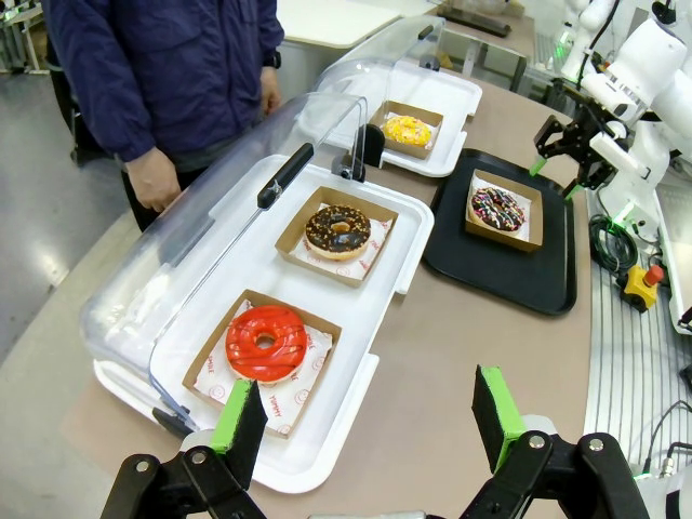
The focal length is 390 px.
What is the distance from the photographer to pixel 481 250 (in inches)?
23.16

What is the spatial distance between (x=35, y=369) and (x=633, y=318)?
1874 millimetres

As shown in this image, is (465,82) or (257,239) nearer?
(257,239)

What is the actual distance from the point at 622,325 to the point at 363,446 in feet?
1.529

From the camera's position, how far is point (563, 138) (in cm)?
51.3

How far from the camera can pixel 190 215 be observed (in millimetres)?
370

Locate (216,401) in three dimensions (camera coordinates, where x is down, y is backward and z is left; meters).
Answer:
(0.134, -0.398, 0.151)

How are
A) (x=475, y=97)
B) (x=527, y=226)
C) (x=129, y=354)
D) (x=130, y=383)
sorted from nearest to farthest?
(x=129, y=354), (x=130, y=383), (x=527, y=226), (x=475, y=97)

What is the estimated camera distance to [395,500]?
36.5 centimetres

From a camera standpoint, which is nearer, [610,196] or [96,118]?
[96,118]

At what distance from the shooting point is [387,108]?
2.622 feet

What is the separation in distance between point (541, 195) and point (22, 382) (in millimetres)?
1829

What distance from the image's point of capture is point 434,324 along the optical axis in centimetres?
50.2

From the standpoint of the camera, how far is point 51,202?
1.724 metres

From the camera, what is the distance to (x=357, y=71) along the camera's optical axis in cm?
63.0

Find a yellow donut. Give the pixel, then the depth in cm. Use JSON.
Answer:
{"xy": [408, 130], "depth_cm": 71.0}

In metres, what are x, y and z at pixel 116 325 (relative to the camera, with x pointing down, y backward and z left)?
(0.040, -0.296, 0.207)

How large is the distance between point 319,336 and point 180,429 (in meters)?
0.195
